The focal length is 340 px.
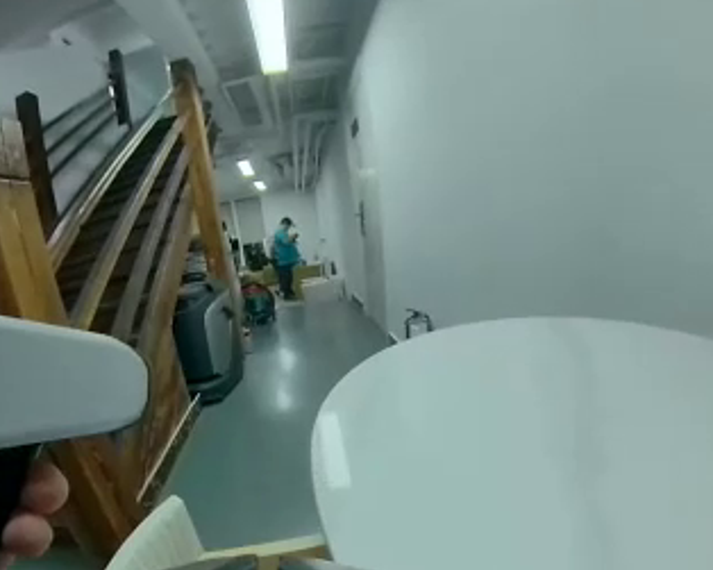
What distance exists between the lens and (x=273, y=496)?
3.965 ft

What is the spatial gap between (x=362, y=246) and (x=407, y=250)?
1443 millimetres

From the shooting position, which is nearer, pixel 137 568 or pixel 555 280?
pixel 137 568

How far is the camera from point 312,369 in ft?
8.11

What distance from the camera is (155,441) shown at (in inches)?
51.05

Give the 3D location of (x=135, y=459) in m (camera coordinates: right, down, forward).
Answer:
(-0.931, 0.701, 1.113)

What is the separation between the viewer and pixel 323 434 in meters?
0.22

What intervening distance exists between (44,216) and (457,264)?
3.01 m

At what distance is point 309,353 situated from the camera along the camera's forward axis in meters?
2.79

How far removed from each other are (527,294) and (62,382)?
1.10 meters

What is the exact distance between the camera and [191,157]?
2.40 m

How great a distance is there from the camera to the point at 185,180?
2.28m

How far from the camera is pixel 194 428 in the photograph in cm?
175.8

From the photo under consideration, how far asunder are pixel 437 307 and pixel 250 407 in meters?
1.25

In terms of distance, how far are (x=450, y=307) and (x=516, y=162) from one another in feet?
2.40

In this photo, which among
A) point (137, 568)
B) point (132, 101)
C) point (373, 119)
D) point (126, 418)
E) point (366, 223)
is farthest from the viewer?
point (132, 101)

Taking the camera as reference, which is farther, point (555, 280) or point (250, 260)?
point (250, 260)

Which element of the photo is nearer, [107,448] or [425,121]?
[107,448]

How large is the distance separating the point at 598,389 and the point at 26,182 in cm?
100.0

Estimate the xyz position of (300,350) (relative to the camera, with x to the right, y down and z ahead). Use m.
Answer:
(-0.468, 0.551, 2.883)

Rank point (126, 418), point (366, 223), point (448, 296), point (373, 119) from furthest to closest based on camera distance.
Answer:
point (366, 223), point (373, 119), point (448, 296), point (126, 418)

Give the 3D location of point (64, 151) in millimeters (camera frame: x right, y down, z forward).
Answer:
(-2613, -1494, 2620)

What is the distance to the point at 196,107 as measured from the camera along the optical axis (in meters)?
2.37
